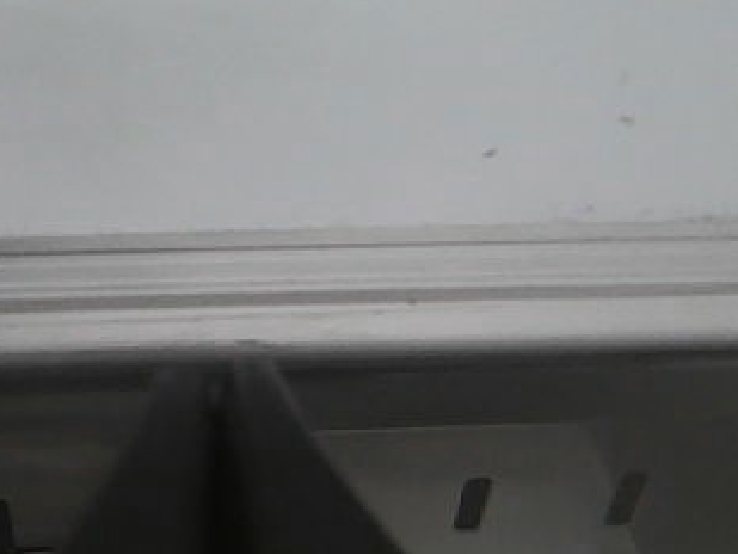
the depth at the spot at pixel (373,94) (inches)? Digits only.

8.1

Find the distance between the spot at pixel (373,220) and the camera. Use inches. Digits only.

8.0

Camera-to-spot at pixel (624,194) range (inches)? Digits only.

8.5

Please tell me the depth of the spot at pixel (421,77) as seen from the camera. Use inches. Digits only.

8.2

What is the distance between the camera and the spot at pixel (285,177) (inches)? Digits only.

8.0

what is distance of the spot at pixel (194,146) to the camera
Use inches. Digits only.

7.9

